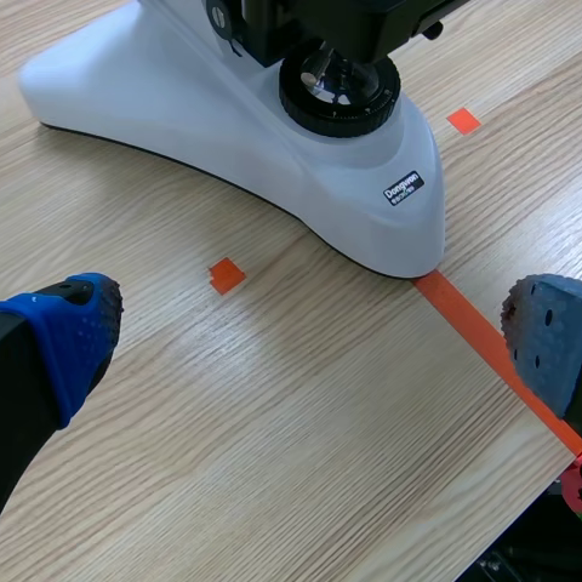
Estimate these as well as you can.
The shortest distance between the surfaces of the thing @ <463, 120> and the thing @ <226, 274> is 7.6 inches.
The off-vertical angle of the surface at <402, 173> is 69 deg.
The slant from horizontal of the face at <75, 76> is 24 deg.
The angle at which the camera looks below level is 66 deg.
